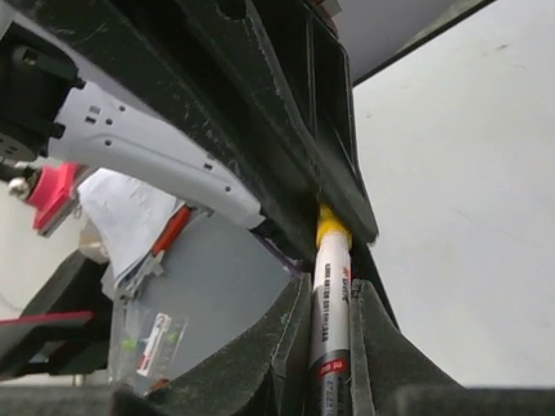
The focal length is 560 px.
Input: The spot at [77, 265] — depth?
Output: ~1.232m.
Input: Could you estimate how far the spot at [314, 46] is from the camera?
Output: ~0.196m.
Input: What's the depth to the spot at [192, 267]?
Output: ~0.927m.
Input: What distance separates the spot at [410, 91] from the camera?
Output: ~0.431m.
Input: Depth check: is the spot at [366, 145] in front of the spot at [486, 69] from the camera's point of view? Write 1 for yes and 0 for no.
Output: 0
